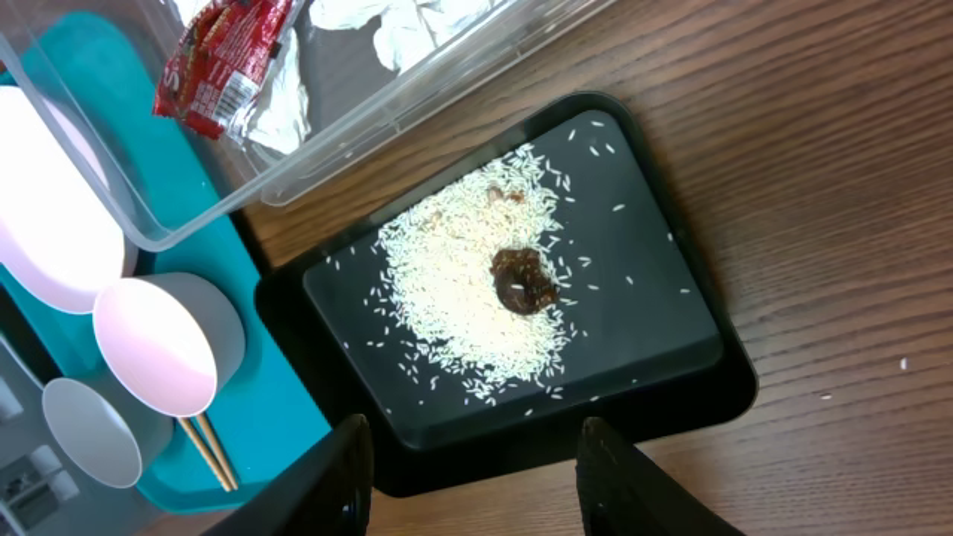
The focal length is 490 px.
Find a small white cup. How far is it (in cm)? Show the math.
Location: (167, 320)
Edges: (107, 289), (226, 381)
Size in pixels = √((226 - 107)² + (381 - 289)²) = 150 px
True size ≈ 11.5 cm
Depth = focal length × true size / size in pixels = 490 × 11.5 / 150 = 37.6 cm
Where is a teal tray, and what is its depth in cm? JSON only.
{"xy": [270, 423], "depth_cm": 42.8}
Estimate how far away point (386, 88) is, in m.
0.185
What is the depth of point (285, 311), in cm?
34.9
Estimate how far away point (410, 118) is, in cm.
28.9
